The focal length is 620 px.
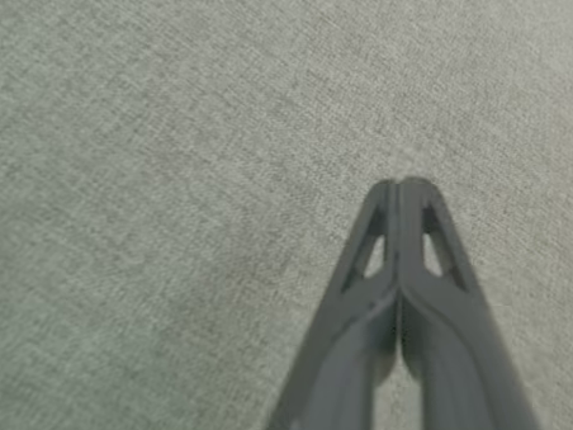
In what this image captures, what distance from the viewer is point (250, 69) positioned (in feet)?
0.558

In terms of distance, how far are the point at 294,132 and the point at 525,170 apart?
9.3 cm

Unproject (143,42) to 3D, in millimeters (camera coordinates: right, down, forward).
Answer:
(-35, -43, 159)

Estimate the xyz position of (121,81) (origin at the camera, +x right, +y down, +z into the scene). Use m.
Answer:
(-0.038, -0.032, 0.152)

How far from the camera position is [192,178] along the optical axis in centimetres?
15.0

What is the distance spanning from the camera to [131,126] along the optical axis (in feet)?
0.488

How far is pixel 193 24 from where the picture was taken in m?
0.168

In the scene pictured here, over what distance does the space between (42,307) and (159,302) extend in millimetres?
22

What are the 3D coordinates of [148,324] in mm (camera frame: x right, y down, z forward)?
(-27, 22, 134)

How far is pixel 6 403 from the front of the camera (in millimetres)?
120

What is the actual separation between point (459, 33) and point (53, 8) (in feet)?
0.471

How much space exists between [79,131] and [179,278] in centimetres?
3.9

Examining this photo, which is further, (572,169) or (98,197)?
(572,169)

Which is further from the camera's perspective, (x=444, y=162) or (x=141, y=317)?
(x=444, y=162)

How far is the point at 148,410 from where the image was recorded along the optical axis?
5.03 inches

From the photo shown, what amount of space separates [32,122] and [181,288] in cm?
4.7

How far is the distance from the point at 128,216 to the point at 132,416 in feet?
0.135

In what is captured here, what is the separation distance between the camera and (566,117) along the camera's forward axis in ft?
0.791

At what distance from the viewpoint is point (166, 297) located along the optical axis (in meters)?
0.137

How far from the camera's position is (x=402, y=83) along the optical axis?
0.647 ft

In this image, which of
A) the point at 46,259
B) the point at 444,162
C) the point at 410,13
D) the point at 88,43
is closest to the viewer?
the point at 46,259

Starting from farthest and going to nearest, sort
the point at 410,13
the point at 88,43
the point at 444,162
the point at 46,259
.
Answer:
the point at 410,13
the point at 444,162
the point at 88,43
the point at 46,259

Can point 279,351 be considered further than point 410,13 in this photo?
No
